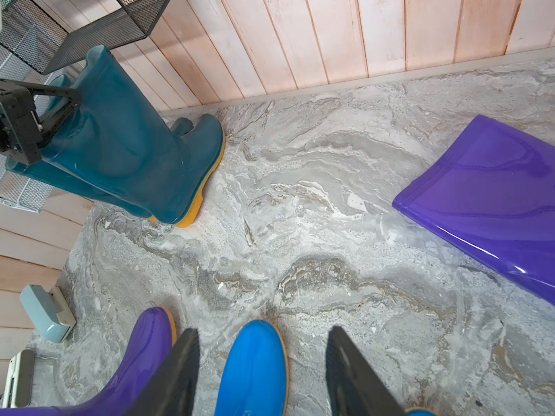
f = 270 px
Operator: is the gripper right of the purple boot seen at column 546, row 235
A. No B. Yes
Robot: A.
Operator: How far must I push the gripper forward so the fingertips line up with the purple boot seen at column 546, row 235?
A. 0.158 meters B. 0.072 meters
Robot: A.
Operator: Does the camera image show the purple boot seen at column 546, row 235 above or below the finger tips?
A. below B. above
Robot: B.
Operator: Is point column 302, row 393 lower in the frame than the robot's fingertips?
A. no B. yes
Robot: B.
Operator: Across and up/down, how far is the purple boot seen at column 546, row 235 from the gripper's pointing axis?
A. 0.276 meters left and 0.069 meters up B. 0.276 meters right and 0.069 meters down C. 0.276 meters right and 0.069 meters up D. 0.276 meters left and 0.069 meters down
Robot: B.
